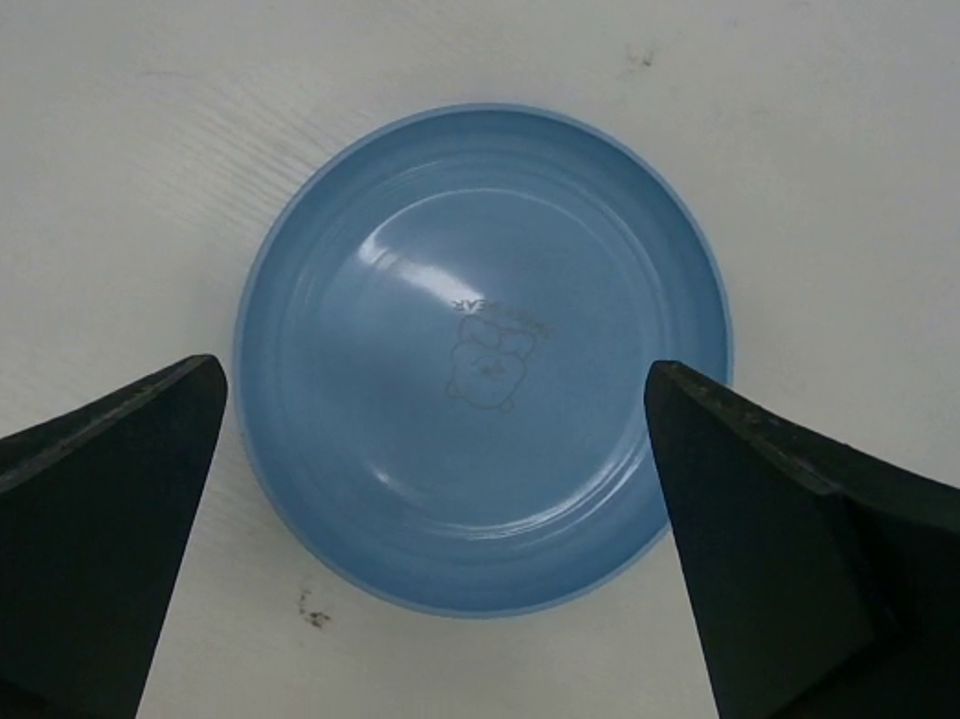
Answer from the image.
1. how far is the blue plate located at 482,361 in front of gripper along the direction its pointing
8.3 cm
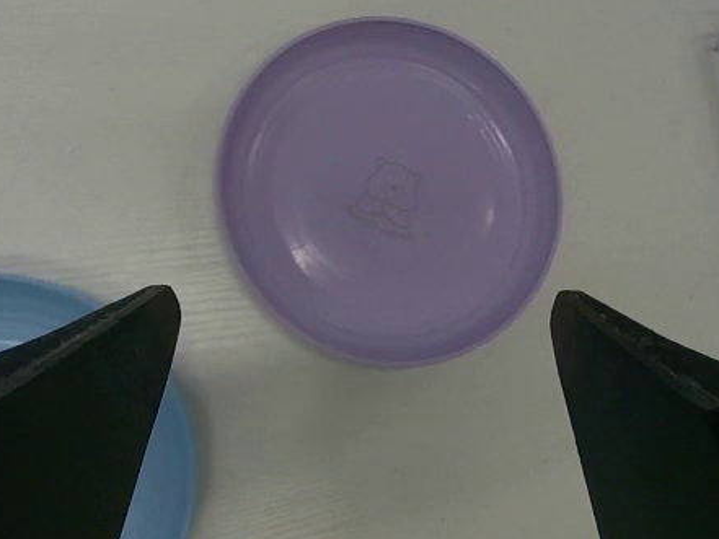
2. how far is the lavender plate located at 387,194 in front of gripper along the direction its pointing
17.0 cm
